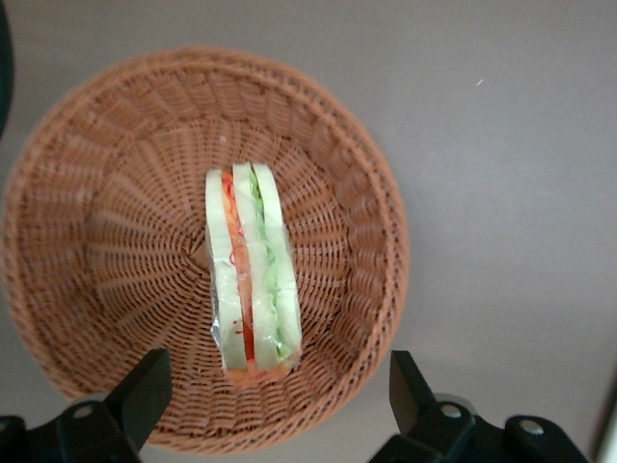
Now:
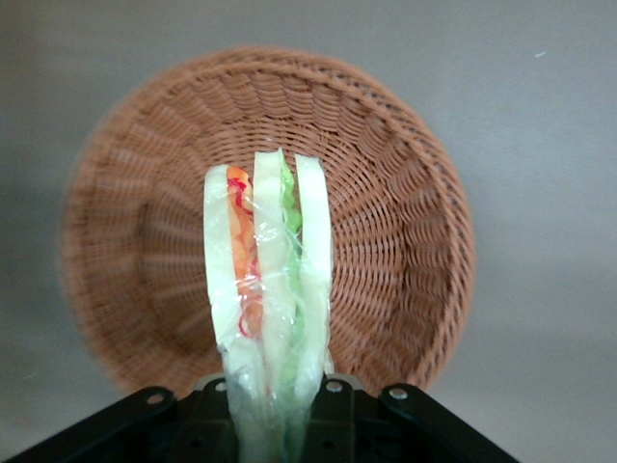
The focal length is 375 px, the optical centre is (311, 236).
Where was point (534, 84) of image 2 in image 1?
[474, 108]
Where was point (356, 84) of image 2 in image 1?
[305, 91]
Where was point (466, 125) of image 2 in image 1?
[411, 141]
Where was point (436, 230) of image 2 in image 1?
[375, 235]
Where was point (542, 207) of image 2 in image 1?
[478, 222]
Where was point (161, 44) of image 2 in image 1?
[124, 38]
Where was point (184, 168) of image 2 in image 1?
[137, 160]
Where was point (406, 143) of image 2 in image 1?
[349, 150]
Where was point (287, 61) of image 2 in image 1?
[241, 64]
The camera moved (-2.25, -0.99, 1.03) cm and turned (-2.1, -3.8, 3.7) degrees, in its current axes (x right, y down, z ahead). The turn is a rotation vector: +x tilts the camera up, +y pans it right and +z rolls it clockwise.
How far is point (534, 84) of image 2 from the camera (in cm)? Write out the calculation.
In image 1: (474, 108)
Lens distortion: small
With the camera's turn undone = (474, 108) rotated by (2.1, 3.8, -3.7) degrees = (497, 77)
Disparity in x = 497 - 534 = -37 px
Pixels from centre = 497 - 311 = 186 px
Depth = (focal length * move right - pixels from centre * move ahead) / disparity = (375 * (-2.25) - 186 * 1.03) / (-37) = (-843.75 - 191.58) / (-37) = -1035.33 / (-37) = 28.0 cm
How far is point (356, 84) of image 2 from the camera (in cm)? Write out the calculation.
In image 1: (305, 91)
Lens distortion: small
With the camera's turn undone = (305, 91) rotated by (2.1, 3.8, -3.7) degrees = (320, 75)
Disparity in x = 320 - 356 = -36 px
Pixels from centre = 320 - 311 = 9 px
Depth = (focal length * move right - pixels from centre * move ahead) / disparity = (375 * (-2.25) - 9 * 1.03) / (-36) = (-843.75 - 9.27) / (-36) = -853.02 / (-36) = 23.7 cm
